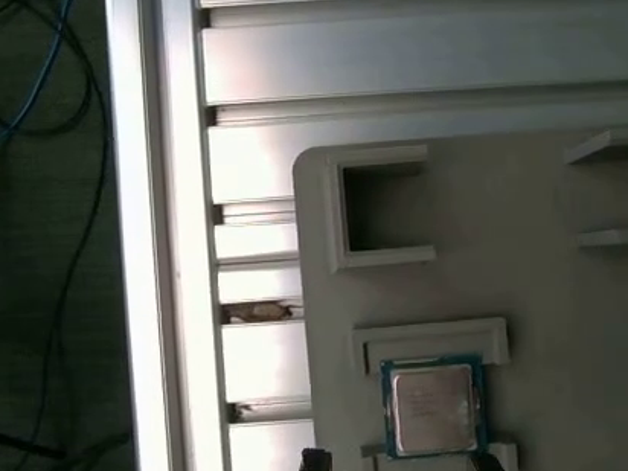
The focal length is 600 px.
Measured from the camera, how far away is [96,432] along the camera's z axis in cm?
110.0

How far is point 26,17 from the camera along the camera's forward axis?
44.35 inches

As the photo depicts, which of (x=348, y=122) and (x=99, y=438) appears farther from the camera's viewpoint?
(x=99, y=438)

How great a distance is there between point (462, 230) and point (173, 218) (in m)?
0.116

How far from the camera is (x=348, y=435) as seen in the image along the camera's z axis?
233 mm

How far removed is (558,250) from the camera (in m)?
0.229

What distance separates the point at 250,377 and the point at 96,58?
1.019 m

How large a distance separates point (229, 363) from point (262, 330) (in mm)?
19

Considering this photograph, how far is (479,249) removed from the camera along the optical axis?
0.758 feet

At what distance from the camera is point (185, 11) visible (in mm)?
248

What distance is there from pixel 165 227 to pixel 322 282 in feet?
0.222

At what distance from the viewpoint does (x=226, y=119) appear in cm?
25.0

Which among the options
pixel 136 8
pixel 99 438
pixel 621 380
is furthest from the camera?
pixel 99 438

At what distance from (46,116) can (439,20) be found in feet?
3.390

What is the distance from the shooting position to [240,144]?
9.65 inches

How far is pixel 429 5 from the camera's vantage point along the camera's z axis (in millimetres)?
243

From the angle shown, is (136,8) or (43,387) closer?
(136,8)

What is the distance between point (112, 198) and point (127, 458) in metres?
0.466

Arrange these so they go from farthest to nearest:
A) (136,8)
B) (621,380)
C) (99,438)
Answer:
(99,438)
(136,8)
(621,380)

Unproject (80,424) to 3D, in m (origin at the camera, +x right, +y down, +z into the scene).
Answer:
(-0.418, 0.339, 1.102)

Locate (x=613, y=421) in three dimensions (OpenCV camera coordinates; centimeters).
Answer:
(11.8, 7.3, 22.7)

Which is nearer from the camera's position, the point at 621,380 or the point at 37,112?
the point at 621,380

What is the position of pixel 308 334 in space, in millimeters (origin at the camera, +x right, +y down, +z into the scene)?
(-2, 39, 235)
